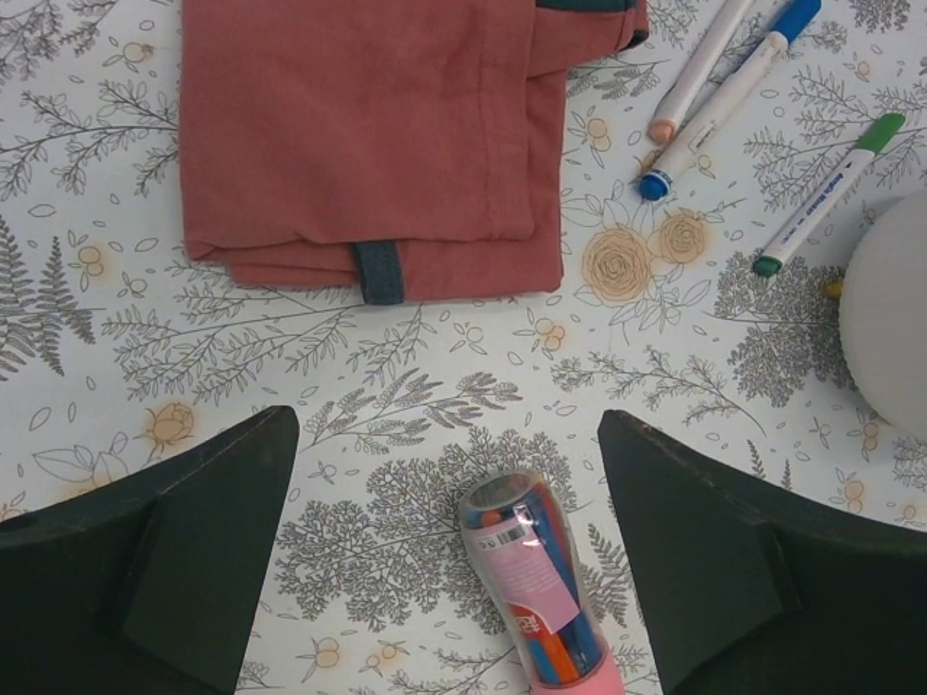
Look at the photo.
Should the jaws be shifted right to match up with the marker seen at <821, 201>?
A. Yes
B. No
A
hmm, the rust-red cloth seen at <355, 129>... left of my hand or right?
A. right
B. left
B
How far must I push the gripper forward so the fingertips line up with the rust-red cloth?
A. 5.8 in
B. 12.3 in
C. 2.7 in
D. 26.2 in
A
